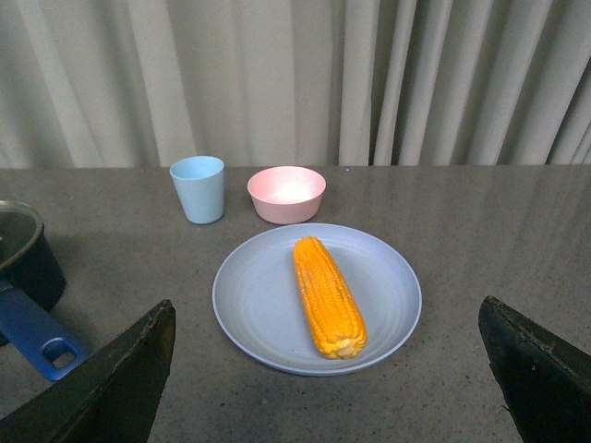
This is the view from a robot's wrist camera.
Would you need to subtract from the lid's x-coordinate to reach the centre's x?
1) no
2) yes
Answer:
1
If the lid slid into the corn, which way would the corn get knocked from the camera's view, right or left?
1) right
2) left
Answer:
1
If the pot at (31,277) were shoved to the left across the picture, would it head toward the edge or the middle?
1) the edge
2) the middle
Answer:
1
